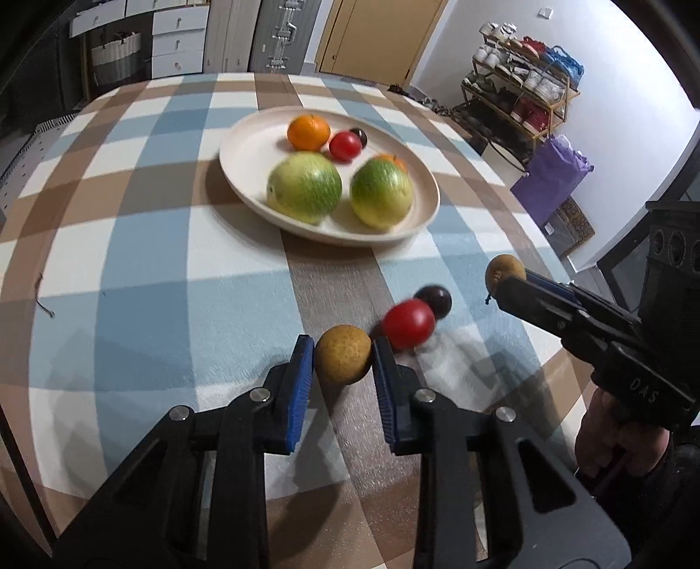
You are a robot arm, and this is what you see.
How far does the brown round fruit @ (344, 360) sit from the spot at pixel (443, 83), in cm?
248.2cm
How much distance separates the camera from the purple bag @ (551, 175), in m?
0.952m
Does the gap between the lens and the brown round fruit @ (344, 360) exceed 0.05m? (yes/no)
yes
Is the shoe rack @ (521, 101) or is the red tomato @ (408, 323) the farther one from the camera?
the shoe rack
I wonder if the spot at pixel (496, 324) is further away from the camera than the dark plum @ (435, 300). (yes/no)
yes
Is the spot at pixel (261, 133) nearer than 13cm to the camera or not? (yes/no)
no
